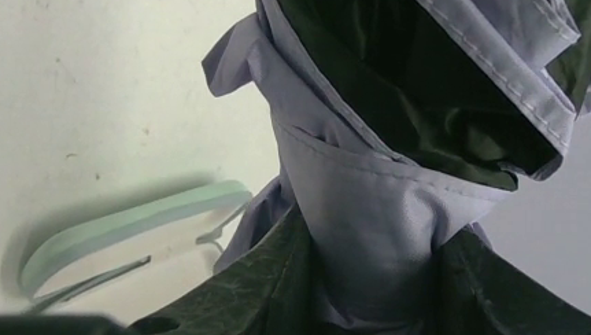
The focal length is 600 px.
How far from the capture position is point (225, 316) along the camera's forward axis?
0.267 feet

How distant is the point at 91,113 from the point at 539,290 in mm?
364

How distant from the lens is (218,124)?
50.7 cm

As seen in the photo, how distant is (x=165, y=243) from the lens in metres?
0.51

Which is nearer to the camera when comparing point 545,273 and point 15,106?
point 15,106

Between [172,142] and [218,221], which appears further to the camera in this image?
[218,221]

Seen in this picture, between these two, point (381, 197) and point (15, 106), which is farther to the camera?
point (15, 106)

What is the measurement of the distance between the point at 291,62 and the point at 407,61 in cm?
2.1

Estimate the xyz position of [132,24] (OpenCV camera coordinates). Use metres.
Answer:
(-0.104, -0.093, 0.401)

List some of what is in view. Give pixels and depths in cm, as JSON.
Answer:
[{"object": "umbrella", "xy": [413, 89], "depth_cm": 9.8}]

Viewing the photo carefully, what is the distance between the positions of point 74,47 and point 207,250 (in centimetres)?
24.4

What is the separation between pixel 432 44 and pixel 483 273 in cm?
3.8

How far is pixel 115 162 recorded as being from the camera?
0.44 metres

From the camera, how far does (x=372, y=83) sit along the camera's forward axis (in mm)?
96

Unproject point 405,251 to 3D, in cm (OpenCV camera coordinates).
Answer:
(2.0, 1.5, 10.8)

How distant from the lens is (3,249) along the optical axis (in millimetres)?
398

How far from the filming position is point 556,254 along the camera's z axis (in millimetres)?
599

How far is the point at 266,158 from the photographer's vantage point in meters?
0.58
